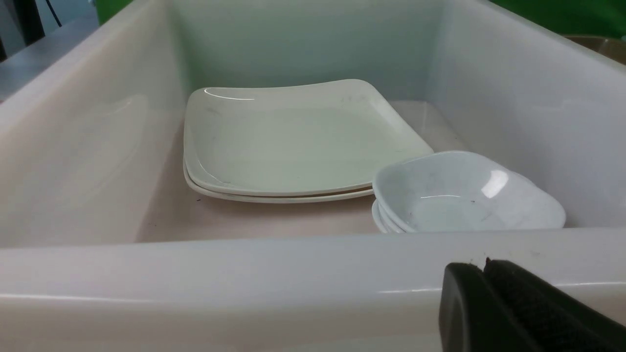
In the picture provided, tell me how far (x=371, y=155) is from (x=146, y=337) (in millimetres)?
350

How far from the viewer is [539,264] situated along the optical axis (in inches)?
5.55

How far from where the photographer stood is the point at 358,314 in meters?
0.135

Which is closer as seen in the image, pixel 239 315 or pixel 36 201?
pixel 239 315

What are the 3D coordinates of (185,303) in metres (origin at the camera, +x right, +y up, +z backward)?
(-0.039, -0.037, -0.133)

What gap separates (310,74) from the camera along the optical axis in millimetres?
576

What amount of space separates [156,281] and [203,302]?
0.017 meters

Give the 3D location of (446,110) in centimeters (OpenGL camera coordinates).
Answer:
(16.1, 8.8, -54.4)

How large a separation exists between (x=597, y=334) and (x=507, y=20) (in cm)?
39.8

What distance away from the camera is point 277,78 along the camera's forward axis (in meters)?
0.577

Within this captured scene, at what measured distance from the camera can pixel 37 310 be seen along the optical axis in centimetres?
13.3

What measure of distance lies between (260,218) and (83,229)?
0.487 ft

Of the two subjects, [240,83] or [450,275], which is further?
[240,83]

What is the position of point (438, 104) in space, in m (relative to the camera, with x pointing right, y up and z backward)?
(0.158, 0.099, -0.566)

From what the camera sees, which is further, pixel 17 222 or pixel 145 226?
pixel 145 226

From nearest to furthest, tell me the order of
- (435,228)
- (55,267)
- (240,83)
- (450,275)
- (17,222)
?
(450,275)
(55,267)
(17,222)
(435,228)
(240,83)

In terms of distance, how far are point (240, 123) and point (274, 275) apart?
1.288 feet

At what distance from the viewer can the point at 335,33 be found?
54.8 centimetres

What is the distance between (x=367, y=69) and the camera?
1.890 ft

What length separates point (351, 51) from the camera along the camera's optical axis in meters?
0.563

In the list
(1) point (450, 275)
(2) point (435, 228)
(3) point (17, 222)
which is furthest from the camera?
(2) point (435, 228)

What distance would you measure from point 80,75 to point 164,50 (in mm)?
197

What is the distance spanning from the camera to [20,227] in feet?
0.701
